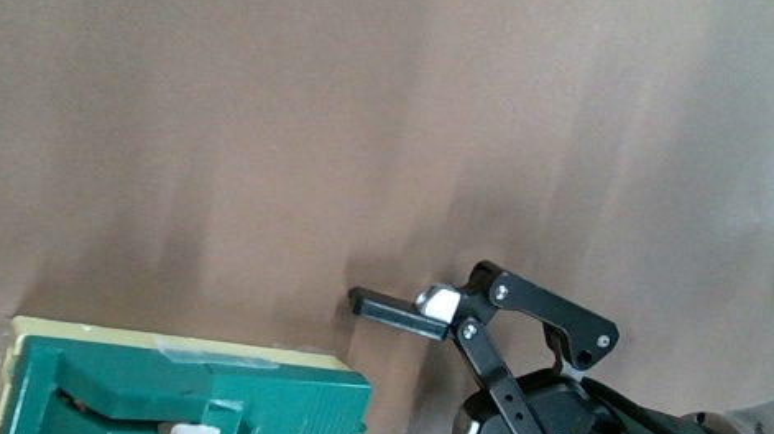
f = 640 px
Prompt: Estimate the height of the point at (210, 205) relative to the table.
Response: around 0.0 centimetres

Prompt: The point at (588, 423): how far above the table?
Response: around 7.2 centimetres

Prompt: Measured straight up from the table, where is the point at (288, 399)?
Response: around 3.0 centimetres

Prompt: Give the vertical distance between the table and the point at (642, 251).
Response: around 0.0 centimetres

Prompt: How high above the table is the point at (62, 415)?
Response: around 3.2 centimetres

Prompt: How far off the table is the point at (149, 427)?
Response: around 4.4 centimetres

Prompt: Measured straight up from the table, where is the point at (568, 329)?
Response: around 6.3 centimetres

